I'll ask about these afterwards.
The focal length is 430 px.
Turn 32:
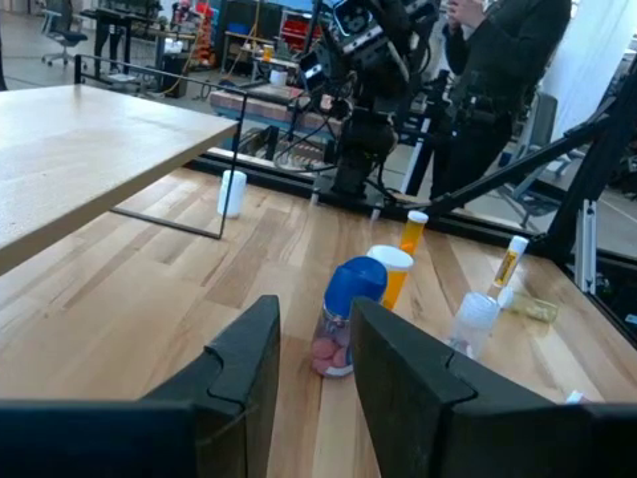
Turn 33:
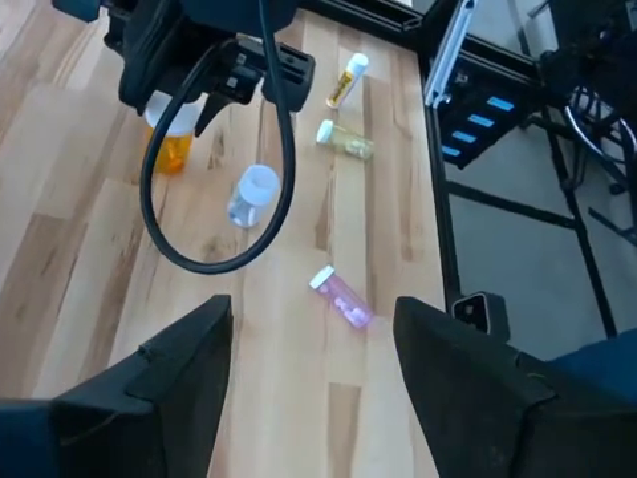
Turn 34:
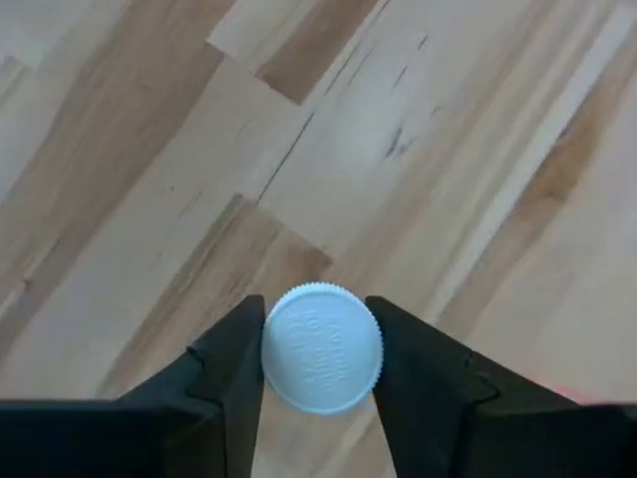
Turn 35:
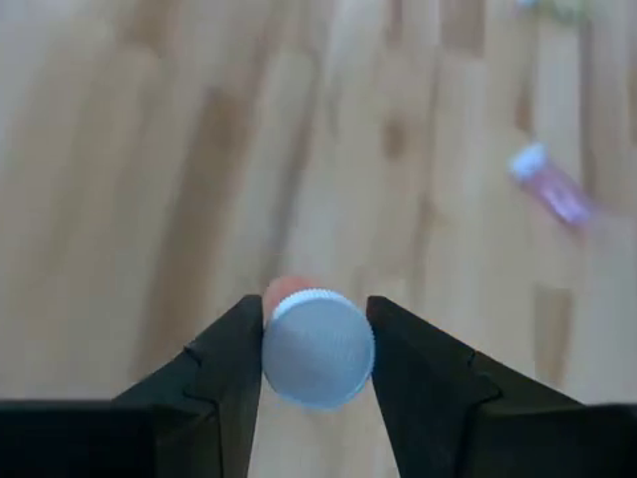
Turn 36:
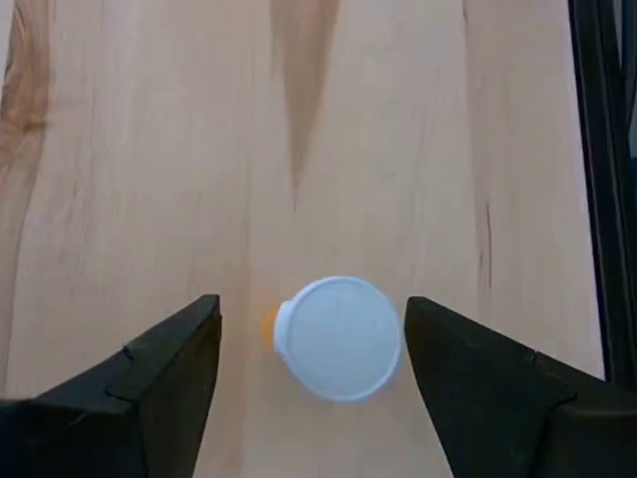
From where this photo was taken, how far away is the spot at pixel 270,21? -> approx. 17 cm
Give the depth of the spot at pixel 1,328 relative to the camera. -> approx. 13 cm
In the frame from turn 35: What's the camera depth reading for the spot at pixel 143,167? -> approx. 30 cm
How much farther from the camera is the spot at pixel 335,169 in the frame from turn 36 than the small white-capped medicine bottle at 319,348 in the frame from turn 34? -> 8 cm
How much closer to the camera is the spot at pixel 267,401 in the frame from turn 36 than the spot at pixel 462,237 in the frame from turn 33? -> 155 cm
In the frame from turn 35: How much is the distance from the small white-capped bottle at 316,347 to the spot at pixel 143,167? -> approx. 25 cm
